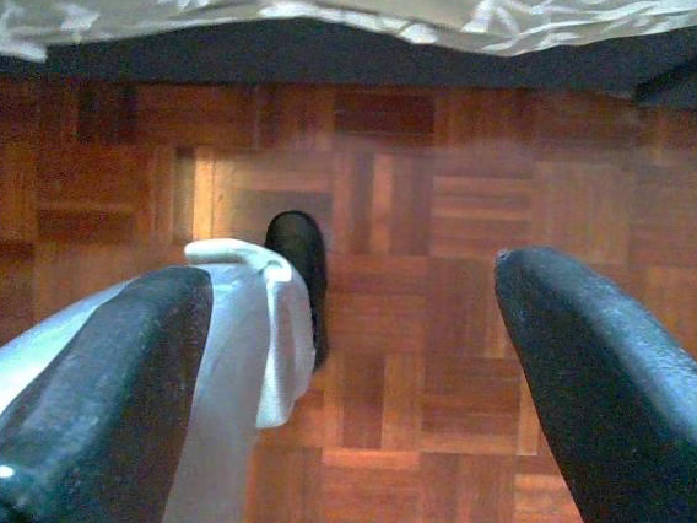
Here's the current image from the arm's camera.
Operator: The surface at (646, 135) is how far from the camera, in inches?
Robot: It's 25.2 in away.
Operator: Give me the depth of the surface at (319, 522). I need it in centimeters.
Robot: Somewhere near 69.2 cm.
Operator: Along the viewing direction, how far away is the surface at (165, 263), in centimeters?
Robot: Maybe 65.7 cm.
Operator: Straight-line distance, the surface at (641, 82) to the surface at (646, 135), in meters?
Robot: Approximately 0.071 m.
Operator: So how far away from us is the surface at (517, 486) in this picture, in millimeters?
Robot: Roughly 685 mm.
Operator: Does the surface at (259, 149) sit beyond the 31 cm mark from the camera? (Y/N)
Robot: Y
